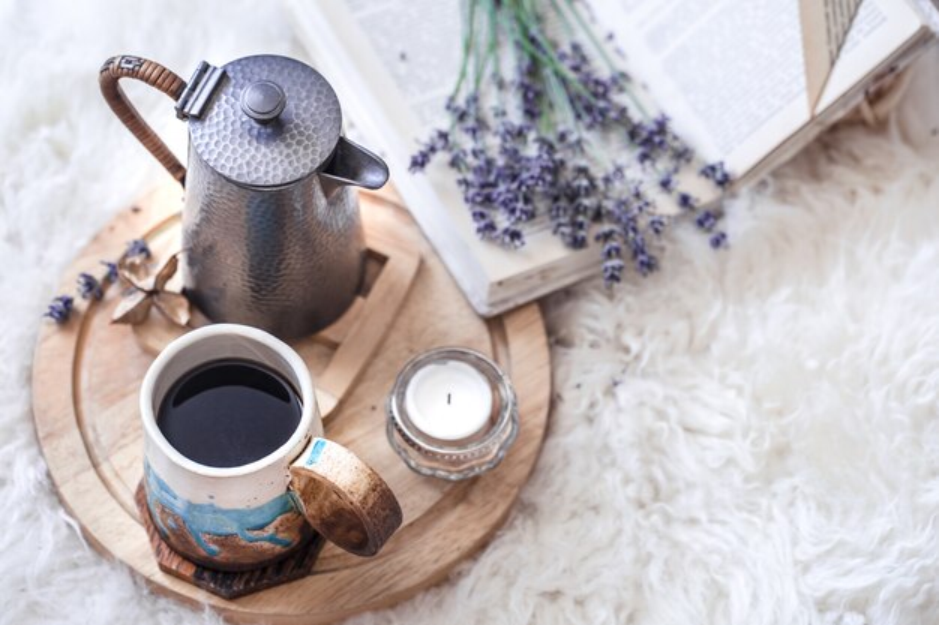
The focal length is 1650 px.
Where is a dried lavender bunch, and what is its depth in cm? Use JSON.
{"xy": [95, 284], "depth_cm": 99.1}
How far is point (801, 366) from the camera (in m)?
1.027
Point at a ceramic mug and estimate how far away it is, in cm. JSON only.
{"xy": [266, 483], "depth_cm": 84.2}
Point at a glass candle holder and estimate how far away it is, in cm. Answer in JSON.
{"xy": [452, 414], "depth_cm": 96.8}
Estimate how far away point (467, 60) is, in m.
1.060
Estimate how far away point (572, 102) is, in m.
1.079
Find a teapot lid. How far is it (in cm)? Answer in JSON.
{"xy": [261, 119], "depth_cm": 84.3}
